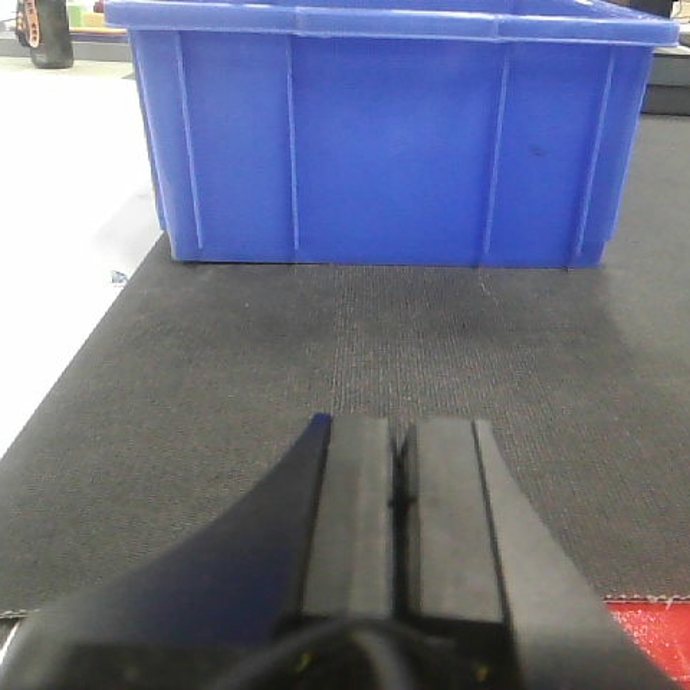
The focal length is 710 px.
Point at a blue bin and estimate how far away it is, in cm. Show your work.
Position in the image: (387, 137)
Endpoints: (145, 134), (634, 134)
Apparent size = 634 - 145 = 489 px
True size: about 31.7 cm
Depth = focal length * true size / apparent size = 710 * 31.7 / 489 = 46.0 cm
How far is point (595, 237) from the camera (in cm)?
50.5
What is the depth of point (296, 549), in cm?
7.8
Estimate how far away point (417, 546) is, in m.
0.084
